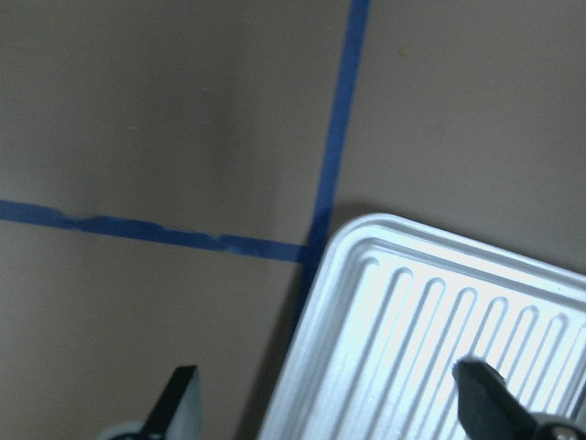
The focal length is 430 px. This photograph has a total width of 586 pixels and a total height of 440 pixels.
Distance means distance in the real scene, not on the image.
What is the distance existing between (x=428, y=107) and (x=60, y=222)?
19.6cm

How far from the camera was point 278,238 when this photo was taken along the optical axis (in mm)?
224

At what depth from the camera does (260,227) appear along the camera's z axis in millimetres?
223

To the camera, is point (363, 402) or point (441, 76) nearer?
point (441, 76)

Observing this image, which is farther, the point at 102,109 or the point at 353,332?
the point at 353,332

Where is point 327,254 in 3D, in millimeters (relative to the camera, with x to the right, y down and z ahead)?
(16, 17, 215)

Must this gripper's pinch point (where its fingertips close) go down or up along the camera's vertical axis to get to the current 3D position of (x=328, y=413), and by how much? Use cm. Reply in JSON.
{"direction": "down", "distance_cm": 5.2}

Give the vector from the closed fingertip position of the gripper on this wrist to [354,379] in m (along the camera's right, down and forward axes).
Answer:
(0.022, 0.031, 0.078)

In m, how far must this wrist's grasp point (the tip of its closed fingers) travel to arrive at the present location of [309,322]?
0.066

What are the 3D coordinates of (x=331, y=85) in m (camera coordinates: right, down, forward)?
(0.019, -0.068, 0.216)

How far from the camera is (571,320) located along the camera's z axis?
0.247m

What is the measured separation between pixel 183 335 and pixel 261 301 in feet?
0.149

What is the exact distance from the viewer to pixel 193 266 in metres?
0.223

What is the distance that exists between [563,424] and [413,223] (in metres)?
0.123

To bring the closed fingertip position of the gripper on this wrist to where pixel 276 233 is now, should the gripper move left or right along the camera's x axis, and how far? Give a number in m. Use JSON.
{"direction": "left", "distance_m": 0.022}

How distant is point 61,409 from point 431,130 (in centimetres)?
24.7

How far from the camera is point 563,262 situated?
0.796ft

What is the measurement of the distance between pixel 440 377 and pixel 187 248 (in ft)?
0.524

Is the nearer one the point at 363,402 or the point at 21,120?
the point at 21,120

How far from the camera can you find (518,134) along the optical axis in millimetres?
229

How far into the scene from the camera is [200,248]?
0.727ft

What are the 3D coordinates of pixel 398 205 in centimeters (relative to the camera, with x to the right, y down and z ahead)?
(5.6, -0.8, 22.8)

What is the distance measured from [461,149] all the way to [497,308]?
0.092m

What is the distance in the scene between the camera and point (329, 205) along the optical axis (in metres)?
0.224

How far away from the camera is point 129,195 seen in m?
0.214
